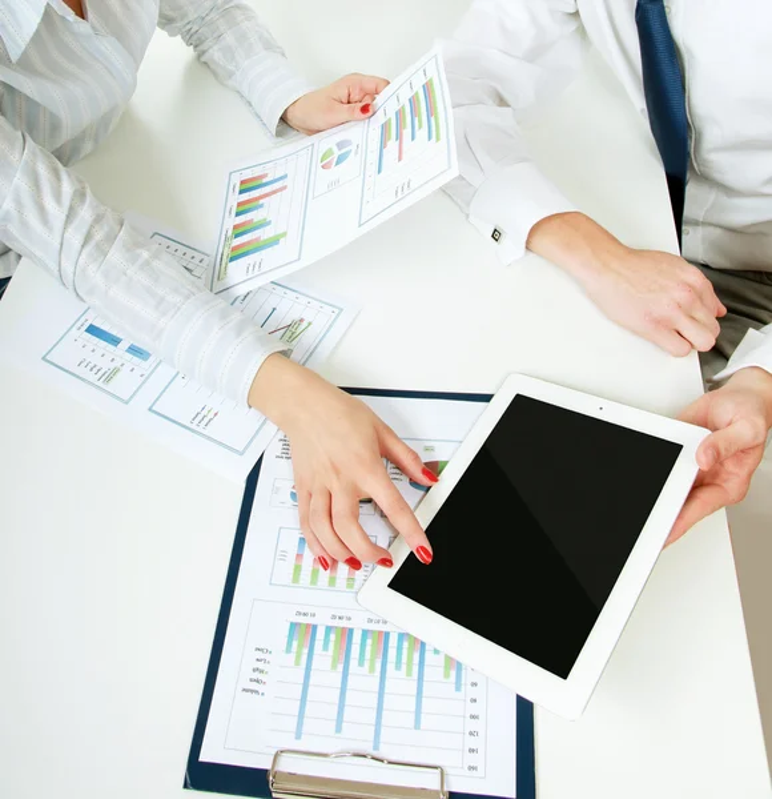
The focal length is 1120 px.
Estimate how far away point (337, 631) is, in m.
0.819
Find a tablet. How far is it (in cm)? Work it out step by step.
Pixel: (542, 539)
Edge pixels: (457, 657), (632, 409)
Apparent span = sqrt((632 - 457)^2 + (657 - 409)^2) = 304 px
Physical span ≈ 22.5 cm
Depth = focal length * physical span / apparent span = 1120 * 22.5 / 304 = 82.9 cm
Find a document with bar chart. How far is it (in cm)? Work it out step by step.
Pixel: (336, 181)
Edge pixels: (210, 280), (447, 104)
Apparent span = sqrt((447 - 210)^2 + (280 - 104)^2) = 295 px
Physical span ≈ 27.0 cm
Depth = focal length * physical span / apparent span = 1120 * 27.0 / 295 = 102.5 cm
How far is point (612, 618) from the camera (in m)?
0.785
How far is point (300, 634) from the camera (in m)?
0.821
